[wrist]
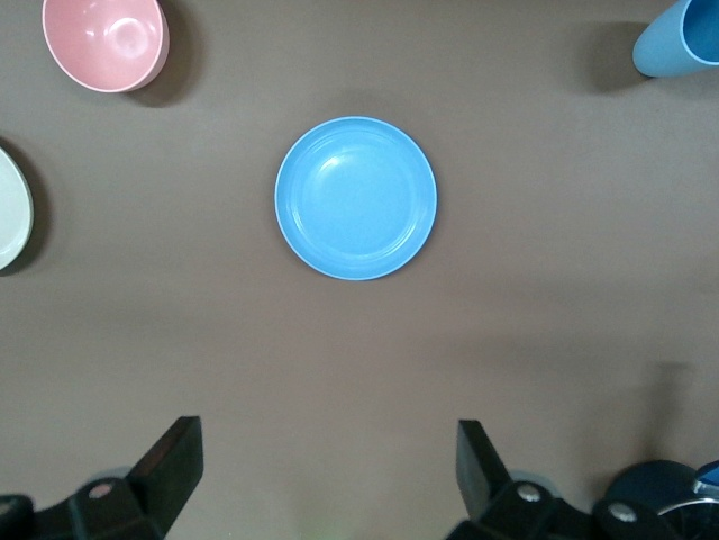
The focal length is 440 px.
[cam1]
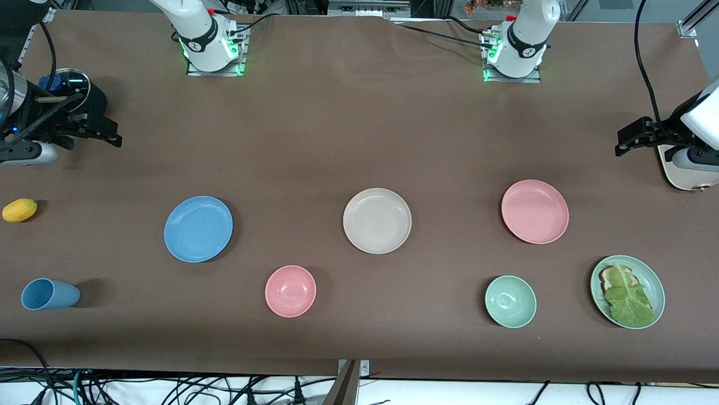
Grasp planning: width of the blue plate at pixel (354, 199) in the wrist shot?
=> 202 millimeters
